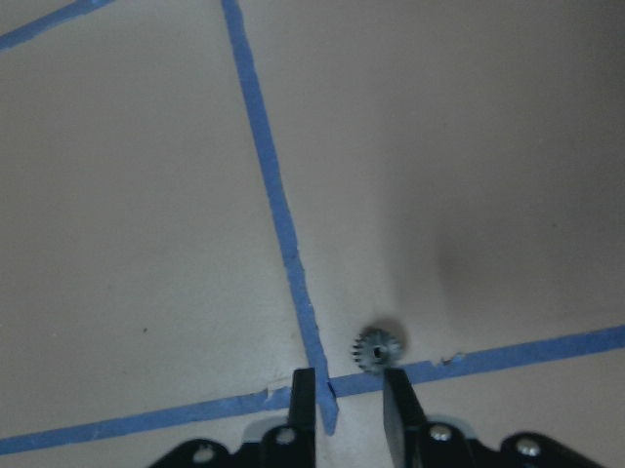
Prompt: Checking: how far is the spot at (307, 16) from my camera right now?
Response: 23.1 centimetres

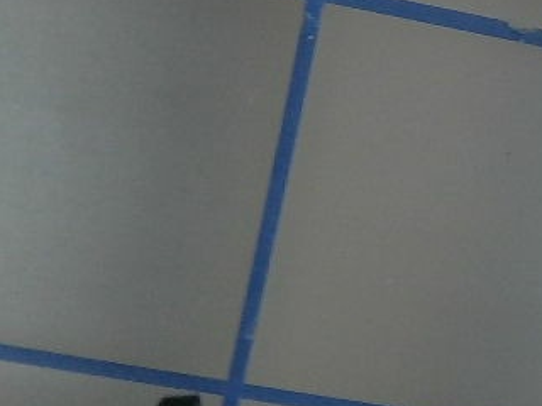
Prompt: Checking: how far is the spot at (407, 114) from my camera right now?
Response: 43.5 centimetres

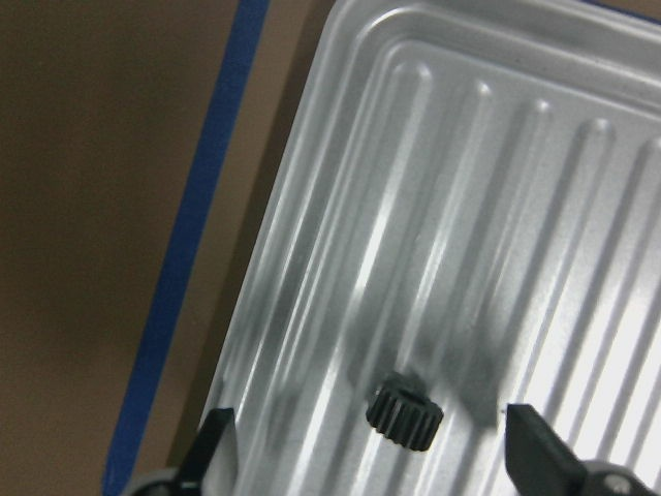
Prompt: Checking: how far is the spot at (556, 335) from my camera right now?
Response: 15.4 centimetres

